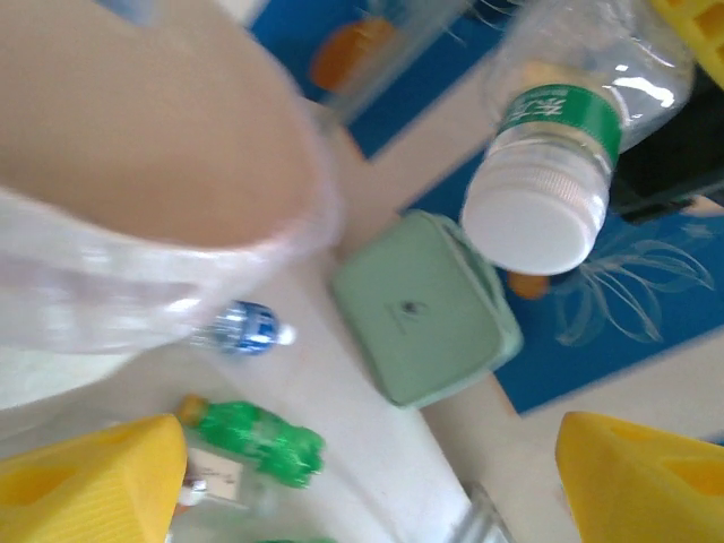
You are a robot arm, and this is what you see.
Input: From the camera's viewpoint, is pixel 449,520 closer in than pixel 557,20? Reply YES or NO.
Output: NO
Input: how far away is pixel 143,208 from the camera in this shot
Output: 39.4 cm
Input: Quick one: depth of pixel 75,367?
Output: 25.1 cm
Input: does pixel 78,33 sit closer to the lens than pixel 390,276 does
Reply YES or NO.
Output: YES
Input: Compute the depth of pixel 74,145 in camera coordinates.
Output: 37.4 cm
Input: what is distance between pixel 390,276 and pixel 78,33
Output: 47.9 cm
